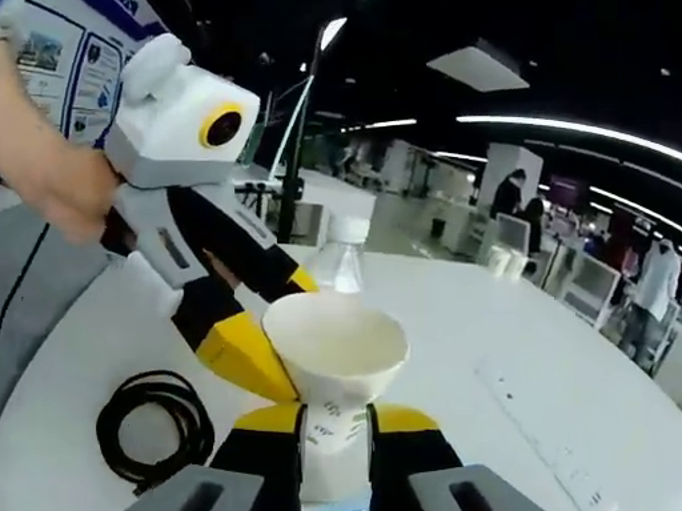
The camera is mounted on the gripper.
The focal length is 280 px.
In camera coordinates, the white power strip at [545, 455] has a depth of 7.4 in.
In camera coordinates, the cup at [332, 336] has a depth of 5.1 in.
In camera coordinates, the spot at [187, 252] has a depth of 4.6 in.
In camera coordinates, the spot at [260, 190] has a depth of 21.1 in.
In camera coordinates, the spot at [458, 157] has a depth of 203.5 in.
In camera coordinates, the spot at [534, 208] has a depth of 94.8 in.
